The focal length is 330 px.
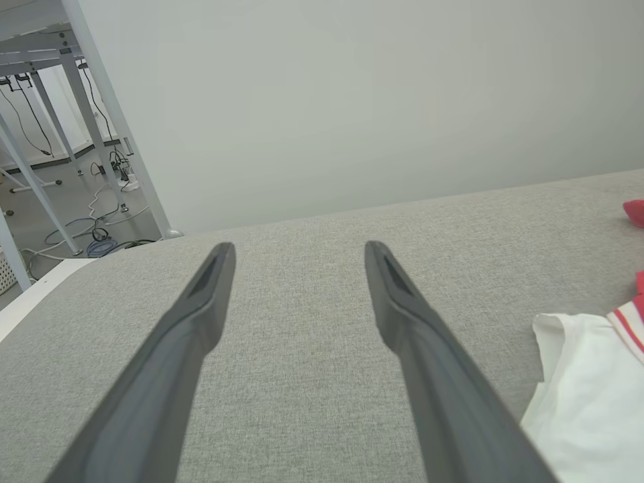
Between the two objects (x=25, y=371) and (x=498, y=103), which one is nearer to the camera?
(x=25, y=371)

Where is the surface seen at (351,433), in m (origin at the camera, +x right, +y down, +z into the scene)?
(0.016, 0.110, 0.191)

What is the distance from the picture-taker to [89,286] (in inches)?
14.38

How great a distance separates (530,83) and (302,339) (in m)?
0.594

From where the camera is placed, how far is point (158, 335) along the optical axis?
6.8 centimetres

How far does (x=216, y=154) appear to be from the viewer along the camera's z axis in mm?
610

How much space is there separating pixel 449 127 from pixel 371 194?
18.2 centimetres

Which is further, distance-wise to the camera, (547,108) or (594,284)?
(547,108)

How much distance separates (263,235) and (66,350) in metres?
0.231

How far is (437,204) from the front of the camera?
409mm

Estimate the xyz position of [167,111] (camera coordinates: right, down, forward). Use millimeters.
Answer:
(-282, -239, 561)

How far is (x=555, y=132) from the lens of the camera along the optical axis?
24.44 inches

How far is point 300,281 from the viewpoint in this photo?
30.4cm

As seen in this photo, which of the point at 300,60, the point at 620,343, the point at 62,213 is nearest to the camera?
the point at 620,343

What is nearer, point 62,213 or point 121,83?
point 121,83

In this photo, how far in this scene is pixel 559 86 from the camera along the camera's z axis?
1.890 feet

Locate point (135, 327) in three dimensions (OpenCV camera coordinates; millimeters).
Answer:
(-172, 80, 285)

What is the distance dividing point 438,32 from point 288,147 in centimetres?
30.3

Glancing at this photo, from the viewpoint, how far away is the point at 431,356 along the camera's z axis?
0.073m

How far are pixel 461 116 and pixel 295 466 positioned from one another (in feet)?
1.965

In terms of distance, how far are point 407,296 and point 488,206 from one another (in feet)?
1.140

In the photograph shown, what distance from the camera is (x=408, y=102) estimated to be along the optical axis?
57.6cm

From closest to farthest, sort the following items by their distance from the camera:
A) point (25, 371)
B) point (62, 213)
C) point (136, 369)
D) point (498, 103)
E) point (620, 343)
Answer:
point (136, 369) → point (620, 343) → point (25, 371) → point (498, 103) → point (62, 213)
